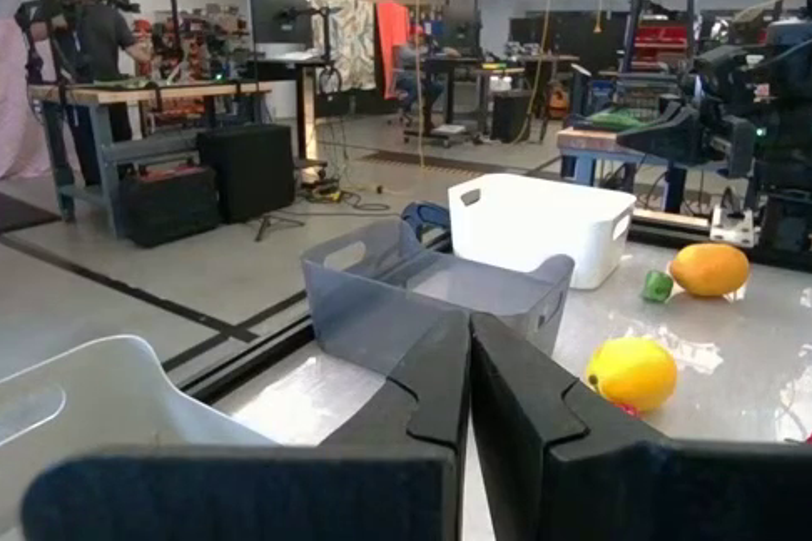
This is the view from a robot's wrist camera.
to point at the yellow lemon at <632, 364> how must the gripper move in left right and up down Right 0.13 m, down 0.15 m.
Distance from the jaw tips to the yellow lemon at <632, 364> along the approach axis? 0.22 m.
